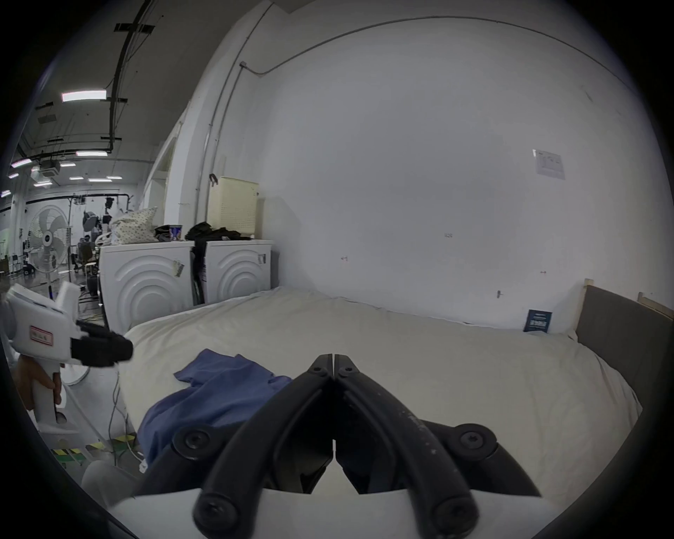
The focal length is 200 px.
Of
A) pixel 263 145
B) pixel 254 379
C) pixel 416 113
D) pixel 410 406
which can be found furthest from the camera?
pixel 263 145

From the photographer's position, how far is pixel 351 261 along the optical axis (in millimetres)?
1300

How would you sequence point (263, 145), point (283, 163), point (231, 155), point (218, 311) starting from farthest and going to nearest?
point (231, 155), point (263, 145), point (283, 163), point (218, 311)

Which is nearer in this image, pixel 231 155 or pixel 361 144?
pixel 361 144

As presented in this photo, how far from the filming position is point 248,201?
150.2 centimetres

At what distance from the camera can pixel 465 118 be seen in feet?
2.63

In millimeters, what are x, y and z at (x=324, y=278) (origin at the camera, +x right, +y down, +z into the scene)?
(-89, 62, 1421)

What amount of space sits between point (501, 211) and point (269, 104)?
236.0 cm

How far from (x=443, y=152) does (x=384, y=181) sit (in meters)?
0.41

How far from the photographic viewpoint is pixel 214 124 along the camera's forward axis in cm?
152.4

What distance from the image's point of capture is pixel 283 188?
5.144ft

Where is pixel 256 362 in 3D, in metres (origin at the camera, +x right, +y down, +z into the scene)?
(-0.243, 0.276, 0.524)

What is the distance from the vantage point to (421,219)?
1047mm

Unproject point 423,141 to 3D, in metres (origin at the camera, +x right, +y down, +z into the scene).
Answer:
(0.524, -0.776, 0.971)

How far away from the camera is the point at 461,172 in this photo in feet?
2.92

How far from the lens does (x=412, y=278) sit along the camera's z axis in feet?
3.62

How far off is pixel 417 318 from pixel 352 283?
495 mm

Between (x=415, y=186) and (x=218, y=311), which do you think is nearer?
(x=218, y=311)

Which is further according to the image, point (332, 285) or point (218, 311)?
point (332, 285)

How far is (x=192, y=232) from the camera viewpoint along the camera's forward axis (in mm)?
1173

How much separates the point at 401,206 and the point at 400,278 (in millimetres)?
427

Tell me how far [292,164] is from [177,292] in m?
1.30

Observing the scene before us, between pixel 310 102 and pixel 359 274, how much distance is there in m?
1.56
